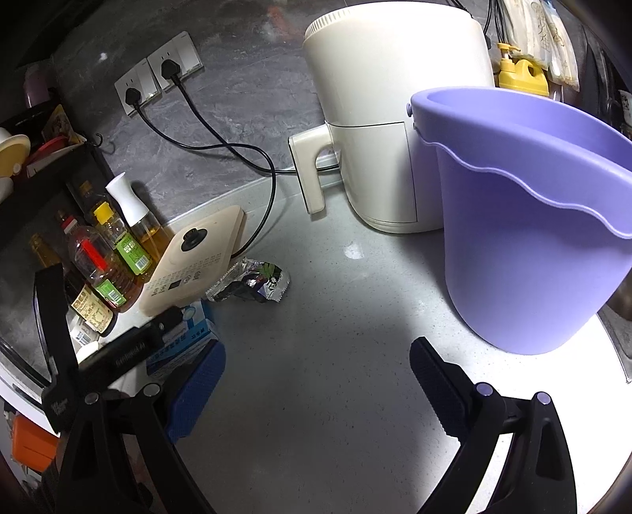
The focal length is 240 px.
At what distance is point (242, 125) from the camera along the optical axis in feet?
1.173

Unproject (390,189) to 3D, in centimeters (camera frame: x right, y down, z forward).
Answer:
(7.6, -8.3, 23.1)

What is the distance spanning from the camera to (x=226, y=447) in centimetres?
15.9

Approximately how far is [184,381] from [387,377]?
15.0 centimetres

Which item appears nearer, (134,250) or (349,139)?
(349,139)

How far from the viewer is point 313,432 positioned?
6.15 inches

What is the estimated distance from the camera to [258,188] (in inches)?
16.98

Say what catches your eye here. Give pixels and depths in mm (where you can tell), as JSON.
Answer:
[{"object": "purple bucket", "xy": [525, 221]}, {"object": "worktop", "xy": [336, 356], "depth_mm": 200}]

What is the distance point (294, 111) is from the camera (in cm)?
35.3

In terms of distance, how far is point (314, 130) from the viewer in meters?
0.260

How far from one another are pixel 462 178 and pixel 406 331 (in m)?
0.139

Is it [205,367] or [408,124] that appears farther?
[408,124]

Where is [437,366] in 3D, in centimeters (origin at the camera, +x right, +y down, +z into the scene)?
(4.8, 3.7, 8.1)

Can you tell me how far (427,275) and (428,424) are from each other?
5.67 inches

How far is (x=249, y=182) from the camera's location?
43.4 cm

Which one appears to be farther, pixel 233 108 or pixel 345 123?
pixel 233 108

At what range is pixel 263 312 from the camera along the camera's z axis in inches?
10.33

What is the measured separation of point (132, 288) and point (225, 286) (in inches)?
11.32
